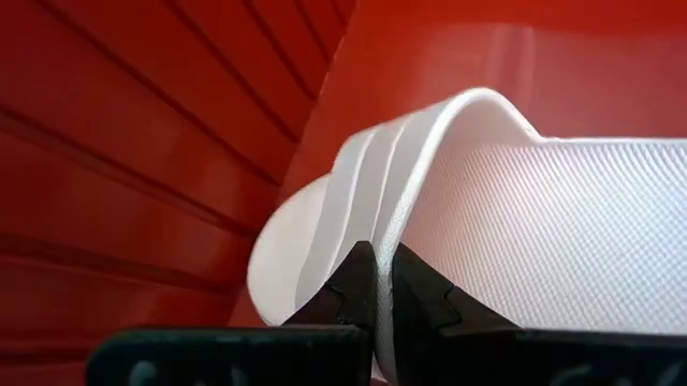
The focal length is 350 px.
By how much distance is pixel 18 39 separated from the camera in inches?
3.89

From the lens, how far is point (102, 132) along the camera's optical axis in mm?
122

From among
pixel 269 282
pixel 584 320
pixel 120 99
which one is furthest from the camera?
pixel 269 282

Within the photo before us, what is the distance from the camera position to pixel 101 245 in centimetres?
12.9

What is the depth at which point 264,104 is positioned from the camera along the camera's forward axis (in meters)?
0.194

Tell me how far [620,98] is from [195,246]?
223 millimetres

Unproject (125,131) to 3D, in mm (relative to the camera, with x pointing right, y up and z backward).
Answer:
(-83, 25, -129)

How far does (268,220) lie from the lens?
211 millimetres

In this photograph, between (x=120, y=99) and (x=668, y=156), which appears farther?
(x=120, y=99)

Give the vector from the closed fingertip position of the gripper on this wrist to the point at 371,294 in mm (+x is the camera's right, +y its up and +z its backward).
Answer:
(-5, -1, 39)

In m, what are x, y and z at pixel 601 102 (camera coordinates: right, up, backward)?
(0.130, 0.048, -0.174)

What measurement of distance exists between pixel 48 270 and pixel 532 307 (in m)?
0.161

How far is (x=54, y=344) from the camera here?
0.399ft

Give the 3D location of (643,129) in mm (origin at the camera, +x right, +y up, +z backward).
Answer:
(142, 32, -164)

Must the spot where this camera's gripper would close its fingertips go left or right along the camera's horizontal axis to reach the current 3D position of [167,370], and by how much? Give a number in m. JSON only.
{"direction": "left", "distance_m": 0.029}

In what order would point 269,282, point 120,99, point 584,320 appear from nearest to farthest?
point 584,320, point 120,99, point 269,282

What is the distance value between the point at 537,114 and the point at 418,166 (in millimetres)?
128

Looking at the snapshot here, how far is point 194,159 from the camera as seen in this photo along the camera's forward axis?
15.9cm

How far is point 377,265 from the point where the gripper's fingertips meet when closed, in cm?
2.1

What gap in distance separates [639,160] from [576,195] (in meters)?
0.020

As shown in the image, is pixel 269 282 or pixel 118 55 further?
pixel 269 282

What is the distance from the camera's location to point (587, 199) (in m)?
0.112

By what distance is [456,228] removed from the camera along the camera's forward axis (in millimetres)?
126

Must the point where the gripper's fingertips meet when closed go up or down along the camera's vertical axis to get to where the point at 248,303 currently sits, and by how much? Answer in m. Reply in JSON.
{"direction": "down", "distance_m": 0.041}

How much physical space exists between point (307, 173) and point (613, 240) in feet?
0.512

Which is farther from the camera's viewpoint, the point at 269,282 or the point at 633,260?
the point at 269,282

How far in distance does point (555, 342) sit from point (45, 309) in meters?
0.150
